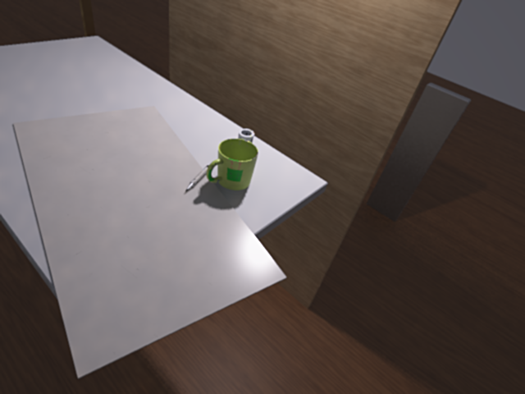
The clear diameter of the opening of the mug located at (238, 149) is 0.072 metres.
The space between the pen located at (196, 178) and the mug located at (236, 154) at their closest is 0.018 metres.
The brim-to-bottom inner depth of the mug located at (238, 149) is 0.069 metres.
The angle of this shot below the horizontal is 41°.
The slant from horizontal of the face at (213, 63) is 90°.
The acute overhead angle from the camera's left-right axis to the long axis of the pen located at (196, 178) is 68°.
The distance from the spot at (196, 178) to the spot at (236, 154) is 0.096 metres.
